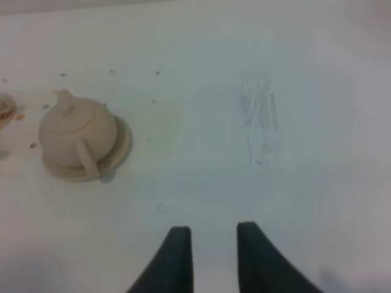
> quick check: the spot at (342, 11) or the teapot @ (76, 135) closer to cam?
Should be the teapot @ (76, 135).
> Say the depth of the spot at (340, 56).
Roughly 52.2cm from the viewpoint.
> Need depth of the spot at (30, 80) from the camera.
Its depth is about 55.6cm.
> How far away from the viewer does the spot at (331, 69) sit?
Approximately 50.7cm.
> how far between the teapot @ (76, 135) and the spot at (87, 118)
They're about 2.2cm apart.
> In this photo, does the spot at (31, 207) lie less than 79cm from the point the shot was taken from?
yes
